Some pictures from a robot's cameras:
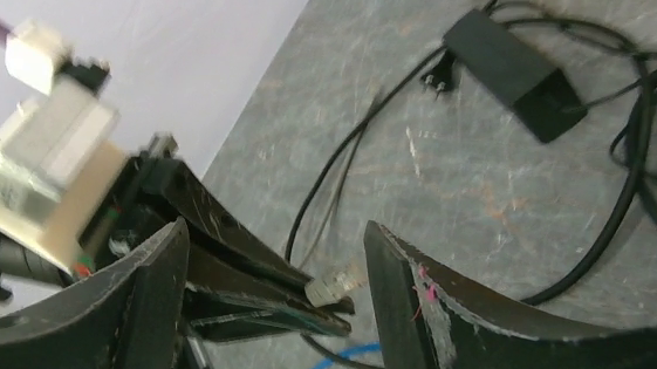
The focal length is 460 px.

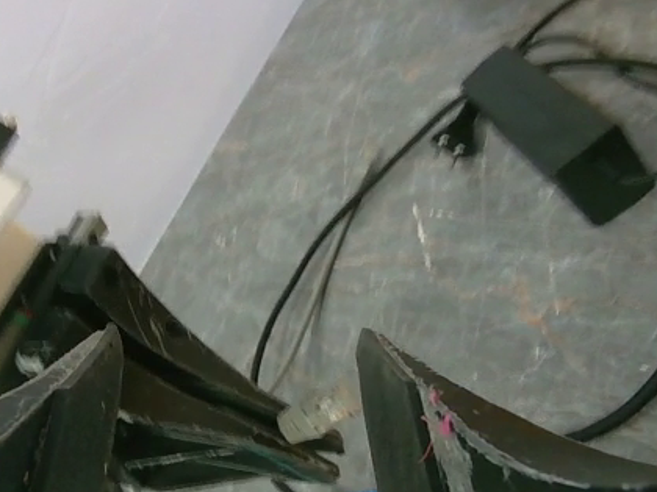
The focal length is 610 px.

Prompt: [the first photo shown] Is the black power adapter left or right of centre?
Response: right

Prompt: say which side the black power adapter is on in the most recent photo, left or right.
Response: right

